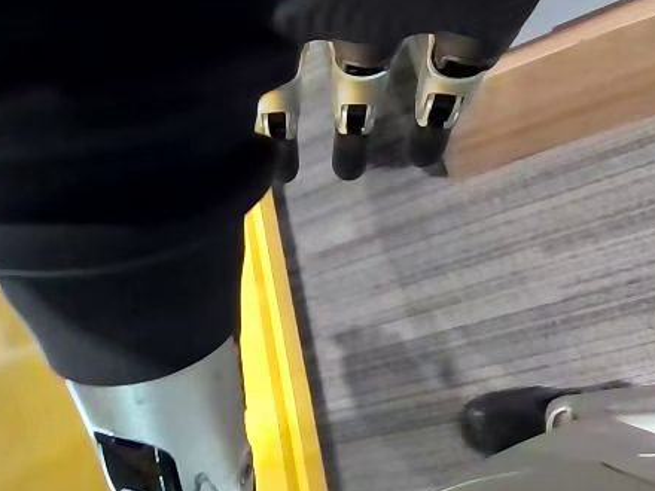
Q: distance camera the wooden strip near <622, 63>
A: 20.4 in
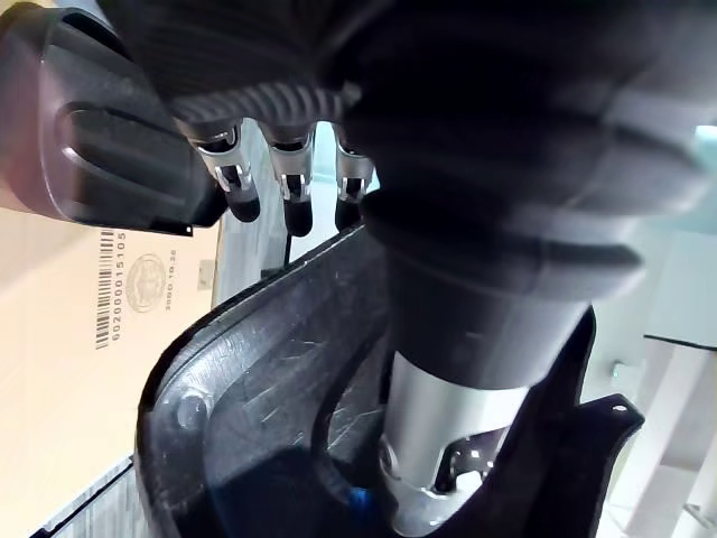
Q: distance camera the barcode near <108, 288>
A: 12.7 in
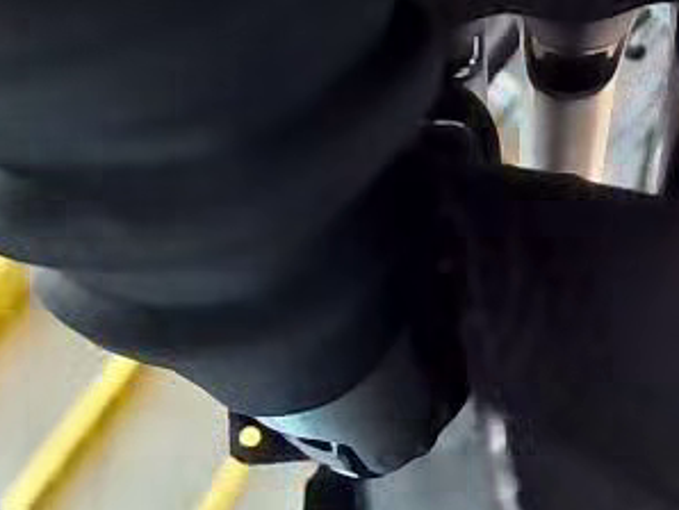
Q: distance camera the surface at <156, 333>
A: 2.8 in
